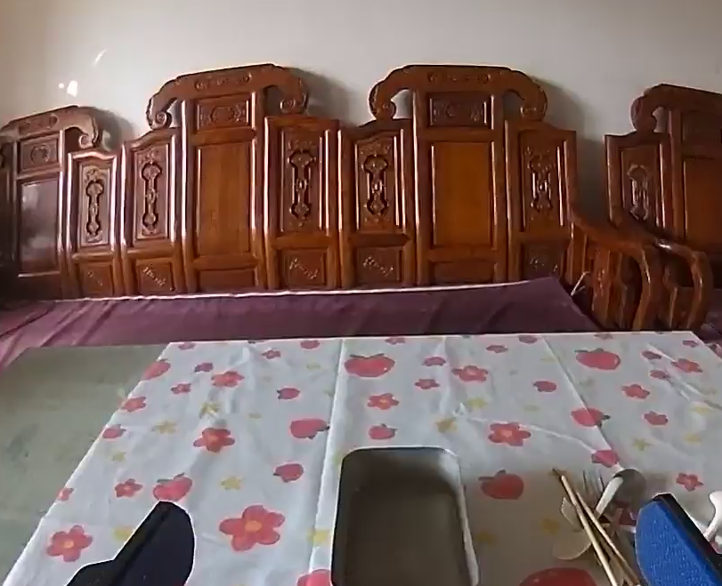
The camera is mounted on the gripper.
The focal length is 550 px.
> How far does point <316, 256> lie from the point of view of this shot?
About 1.61 m
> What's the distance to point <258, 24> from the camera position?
About 1.53 m
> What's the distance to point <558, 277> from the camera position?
About 1.56 m
